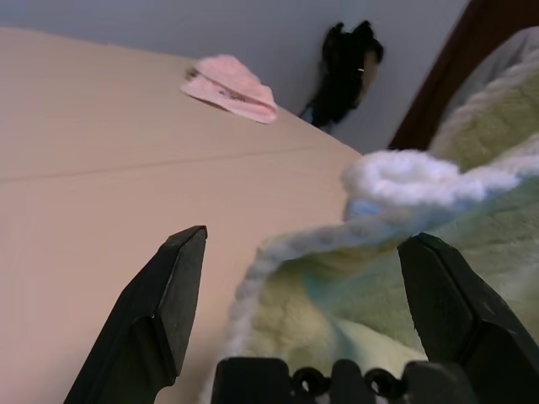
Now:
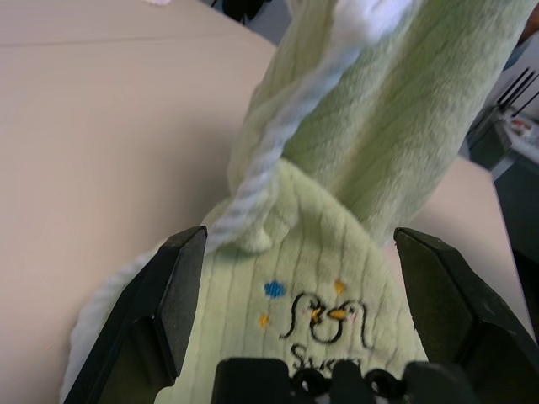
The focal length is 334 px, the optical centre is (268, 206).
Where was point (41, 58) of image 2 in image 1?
[185, 171]
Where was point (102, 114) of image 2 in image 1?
[226, 221]
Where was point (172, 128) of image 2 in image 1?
[281, 235]
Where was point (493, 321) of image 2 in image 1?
on the gripper
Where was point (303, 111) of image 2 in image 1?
hidden
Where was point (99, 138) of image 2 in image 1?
[224, 243]
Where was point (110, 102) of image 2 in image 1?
[233, 209]
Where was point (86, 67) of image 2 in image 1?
[216, 178]
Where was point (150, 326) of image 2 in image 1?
on the gripper
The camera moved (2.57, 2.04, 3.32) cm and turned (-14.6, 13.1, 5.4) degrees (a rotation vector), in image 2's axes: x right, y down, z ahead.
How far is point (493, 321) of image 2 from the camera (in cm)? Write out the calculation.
Same point in image 1: it moves with the camera, so can't triangulate
Estimated depth ≈ 7.2 cm
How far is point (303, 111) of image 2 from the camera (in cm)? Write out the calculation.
Same point in image 1: hidden, so can't triangulate
Estimated depth ≈ 14.7 cm
